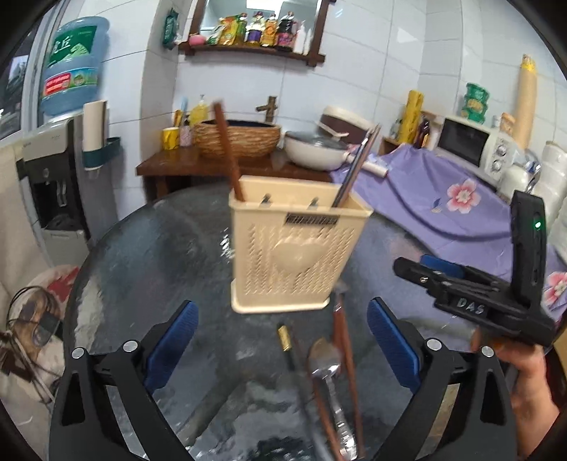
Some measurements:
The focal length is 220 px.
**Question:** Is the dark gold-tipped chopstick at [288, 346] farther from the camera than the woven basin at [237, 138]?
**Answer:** No

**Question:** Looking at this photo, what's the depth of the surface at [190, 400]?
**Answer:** The surface at [190, 400] sits about 16.2 cm away.

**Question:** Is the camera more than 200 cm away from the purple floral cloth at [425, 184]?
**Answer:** No

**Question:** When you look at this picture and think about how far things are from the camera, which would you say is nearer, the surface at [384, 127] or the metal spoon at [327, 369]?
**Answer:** I'd say the metal spoon at [327, 369].

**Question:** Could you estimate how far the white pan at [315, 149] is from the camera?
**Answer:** About 77.8 cm from the camera.

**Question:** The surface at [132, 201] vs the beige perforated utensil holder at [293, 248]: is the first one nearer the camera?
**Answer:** No

